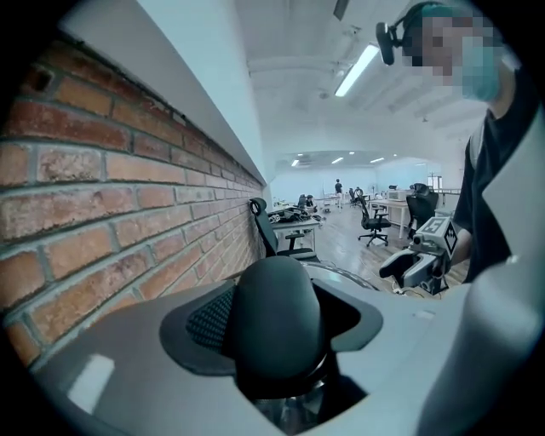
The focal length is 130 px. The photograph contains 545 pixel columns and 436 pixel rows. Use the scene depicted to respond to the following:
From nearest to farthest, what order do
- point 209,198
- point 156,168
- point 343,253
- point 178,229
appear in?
1. point 156,168
2. point 178,229
3. point 209,198
4. point 343,253

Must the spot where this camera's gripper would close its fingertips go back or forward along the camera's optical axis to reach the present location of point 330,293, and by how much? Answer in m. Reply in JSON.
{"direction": "back", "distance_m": 0.033}

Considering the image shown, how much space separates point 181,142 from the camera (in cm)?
31.6

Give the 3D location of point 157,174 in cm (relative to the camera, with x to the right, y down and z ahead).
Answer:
(-26.5, -10.0, 23.2)

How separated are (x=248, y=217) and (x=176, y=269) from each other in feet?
2.919

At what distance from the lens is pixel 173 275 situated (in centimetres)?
24.8

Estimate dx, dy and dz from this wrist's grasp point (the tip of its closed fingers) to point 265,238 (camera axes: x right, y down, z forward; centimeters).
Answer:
(-6.0, 13.1, 99.9)

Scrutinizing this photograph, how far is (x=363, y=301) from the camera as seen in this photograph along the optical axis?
0.199 ft

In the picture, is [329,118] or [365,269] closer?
[365,269]

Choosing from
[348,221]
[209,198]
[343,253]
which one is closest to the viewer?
[209,198]

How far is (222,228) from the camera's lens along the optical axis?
1.912 ft

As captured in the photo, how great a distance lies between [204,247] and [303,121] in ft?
11.262

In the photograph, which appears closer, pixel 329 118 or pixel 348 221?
pixel 329 118

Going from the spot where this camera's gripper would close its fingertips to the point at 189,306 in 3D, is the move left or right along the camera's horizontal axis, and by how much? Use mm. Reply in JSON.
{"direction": "left", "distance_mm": 58}

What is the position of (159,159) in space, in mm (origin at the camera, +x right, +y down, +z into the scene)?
(-269, -141, 236)

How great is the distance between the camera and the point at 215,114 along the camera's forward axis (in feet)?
0.974

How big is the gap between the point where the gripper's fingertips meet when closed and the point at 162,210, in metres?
0.303

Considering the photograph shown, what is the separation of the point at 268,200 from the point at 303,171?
12.647ft

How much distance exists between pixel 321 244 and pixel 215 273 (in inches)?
101.23

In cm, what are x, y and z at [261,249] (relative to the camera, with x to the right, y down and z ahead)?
(-12.6, 39.9, 155.5)

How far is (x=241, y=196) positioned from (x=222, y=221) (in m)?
0.451

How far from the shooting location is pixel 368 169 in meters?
4.843

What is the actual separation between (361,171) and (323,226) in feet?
12.089

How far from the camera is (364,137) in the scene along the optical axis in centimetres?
270.0

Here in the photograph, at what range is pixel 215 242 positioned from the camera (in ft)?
1.629

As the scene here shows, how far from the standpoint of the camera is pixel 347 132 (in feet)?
8.791

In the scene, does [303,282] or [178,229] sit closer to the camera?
[303,282]
